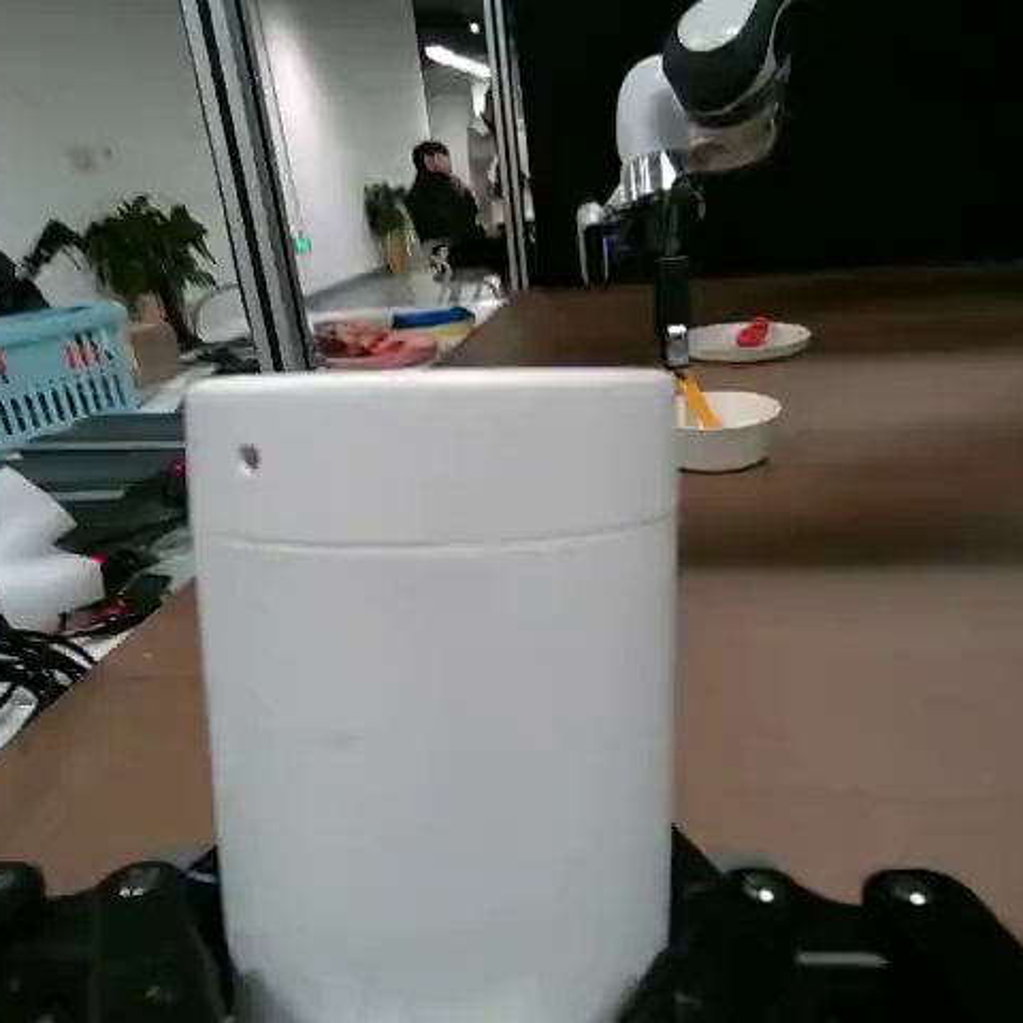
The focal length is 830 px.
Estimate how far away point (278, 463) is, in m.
0.08
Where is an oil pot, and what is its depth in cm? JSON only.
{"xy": [435, 683], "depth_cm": 8.3}
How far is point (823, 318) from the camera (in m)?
1.30
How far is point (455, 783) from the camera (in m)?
0.09
